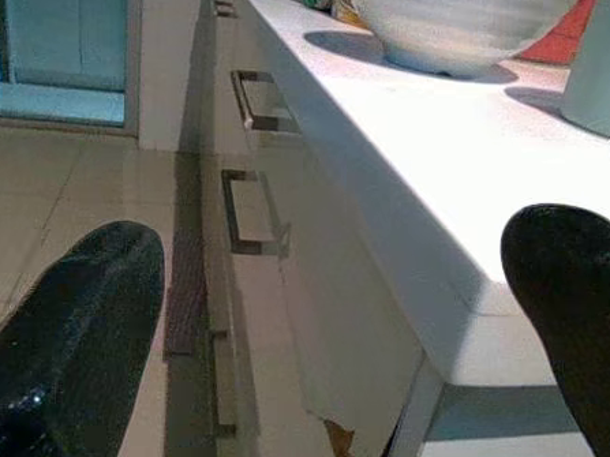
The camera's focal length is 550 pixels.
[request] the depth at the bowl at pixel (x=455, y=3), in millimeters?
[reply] The bowl at pixel (x=455, y=3) sits about 311 millimeters away.
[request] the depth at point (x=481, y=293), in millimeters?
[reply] Point (x=481, y=293) sits about 129 millimeters away.
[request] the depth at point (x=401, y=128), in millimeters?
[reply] Point (x=401, y=128) sits about 223 millimeters away.
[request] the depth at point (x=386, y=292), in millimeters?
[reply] Point (x=386, y=292) sits about 198 millimeters away.
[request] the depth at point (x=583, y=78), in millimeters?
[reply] Point (x=583, y=78) sits about 282 millimeters away.
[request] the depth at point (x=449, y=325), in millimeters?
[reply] Point (x=449, y=325) sits about 141 millimeters away.
